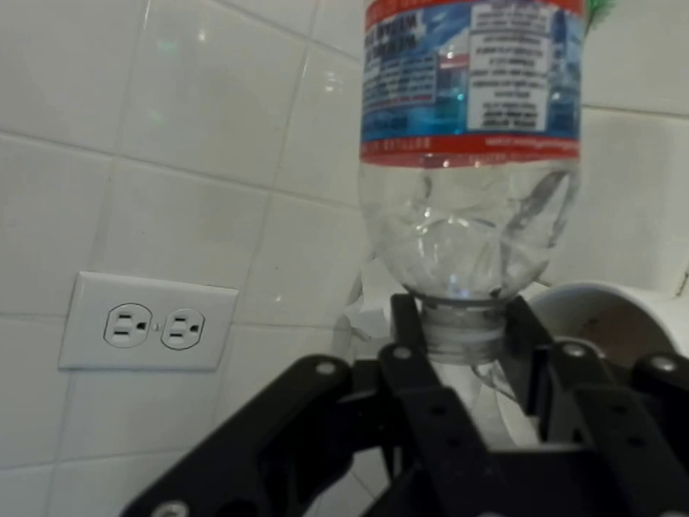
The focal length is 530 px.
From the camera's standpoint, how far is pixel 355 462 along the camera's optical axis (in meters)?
0.449

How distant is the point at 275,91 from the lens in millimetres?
370

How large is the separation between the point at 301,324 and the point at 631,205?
263mm

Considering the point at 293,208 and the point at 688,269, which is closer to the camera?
the point at 688,269

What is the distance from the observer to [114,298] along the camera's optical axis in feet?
1.159

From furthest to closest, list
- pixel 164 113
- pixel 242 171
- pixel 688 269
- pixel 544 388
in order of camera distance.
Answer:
pixel 242 171, pixel 164 113, pixel 688 269, pixel 544 388

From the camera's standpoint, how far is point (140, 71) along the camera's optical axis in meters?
0.323

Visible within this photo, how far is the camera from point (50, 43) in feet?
0.971

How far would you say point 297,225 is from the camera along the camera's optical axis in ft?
1.346

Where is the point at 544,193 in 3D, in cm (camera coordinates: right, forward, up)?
(5.4, 14.1, 1.8)

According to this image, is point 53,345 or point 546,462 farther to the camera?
point 53,345

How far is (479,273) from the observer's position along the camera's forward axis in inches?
5.88

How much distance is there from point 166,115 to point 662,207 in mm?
295

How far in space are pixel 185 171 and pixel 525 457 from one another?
30.9 cm

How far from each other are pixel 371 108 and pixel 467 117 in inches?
1.16

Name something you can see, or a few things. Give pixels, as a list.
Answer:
- clear bottle (471, 151)

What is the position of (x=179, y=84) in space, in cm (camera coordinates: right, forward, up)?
(-10.3, 33.6, 11.0)

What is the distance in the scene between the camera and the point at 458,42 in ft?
0.431
